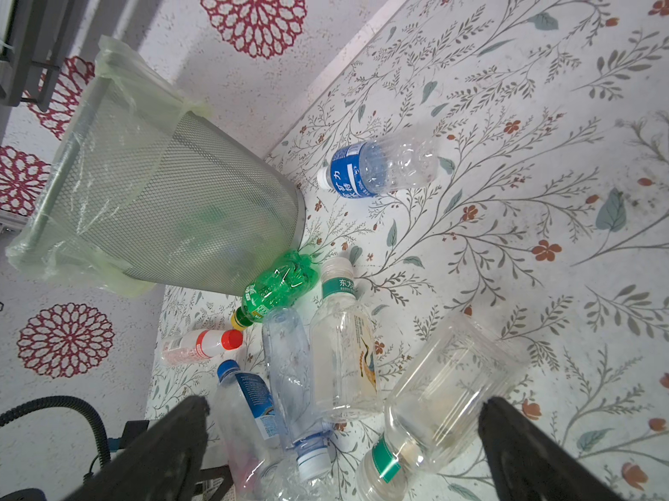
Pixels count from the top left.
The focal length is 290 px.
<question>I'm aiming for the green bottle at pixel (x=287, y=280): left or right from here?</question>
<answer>left</answer>
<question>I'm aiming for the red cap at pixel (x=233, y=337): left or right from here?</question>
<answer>left</answer>
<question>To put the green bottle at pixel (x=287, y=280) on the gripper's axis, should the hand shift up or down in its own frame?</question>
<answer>down</answer>
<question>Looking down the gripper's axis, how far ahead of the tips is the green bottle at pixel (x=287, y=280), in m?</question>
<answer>about 0.272 m</answer>
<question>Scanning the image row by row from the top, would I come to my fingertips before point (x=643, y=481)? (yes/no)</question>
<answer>yes</answer>
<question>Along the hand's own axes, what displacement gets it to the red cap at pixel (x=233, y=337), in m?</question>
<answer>left: 0.193 m; down: 0.250 m; forward: 0.310 m</answer>
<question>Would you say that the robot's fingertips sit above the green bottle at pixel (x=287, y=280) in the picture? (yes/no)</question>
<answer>no</answer>
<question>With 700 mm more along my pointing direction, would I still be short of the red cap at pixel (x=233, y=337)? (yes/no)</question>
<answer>no</answer>
